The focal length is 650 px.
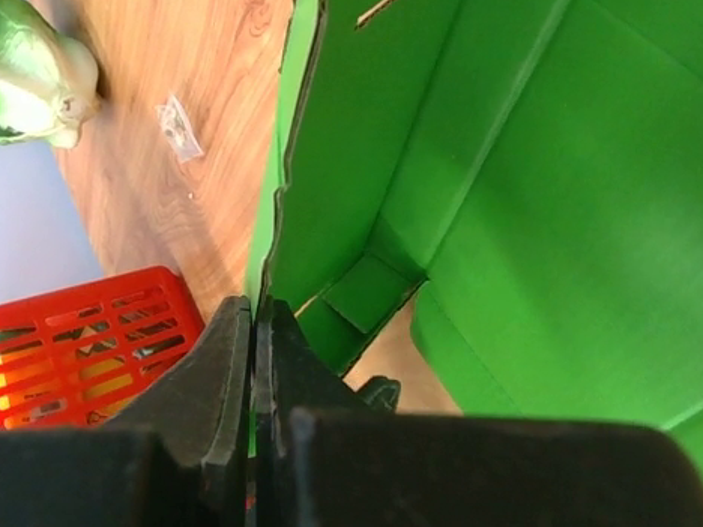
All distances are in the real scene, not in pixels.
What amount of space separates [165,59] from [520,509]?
377 millimetres

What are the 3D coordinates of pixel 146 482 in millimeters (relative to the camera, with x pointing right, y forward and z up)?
(-11, 33, -12)

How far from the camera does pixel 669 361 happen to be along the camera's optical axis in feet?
0.519

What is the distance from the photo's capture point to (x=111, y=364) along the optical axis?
0.465m

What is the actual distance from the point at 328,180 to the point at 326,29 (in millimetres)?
47

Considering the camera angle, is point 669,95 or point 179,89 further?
point 179,89

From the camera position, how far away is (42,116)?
46.2 centimetres

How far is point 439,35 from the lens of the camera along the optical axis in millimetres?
158

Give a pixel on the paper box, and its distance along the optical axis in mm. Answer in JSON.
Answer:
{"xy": [585, 179], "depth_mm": 158}

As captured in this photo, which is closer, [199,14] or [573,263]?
[573,263]

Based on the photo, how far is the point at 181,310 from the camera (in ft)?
1.625

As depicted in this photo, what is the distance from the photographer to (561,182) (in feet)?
0.538

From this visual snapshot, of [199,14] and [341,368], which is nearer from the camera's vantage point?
[341,368]

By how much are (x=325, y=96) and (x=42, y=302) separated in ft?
1.299

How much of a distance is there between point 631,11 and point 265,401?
0.107m

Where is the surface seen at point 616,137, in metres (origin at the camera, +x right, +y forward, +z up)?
(0.056, 0.148, 0.027)

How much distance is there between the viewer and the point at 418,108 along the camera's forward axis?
179 mm

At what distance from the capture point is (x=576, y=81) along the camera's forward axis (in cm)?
15.0
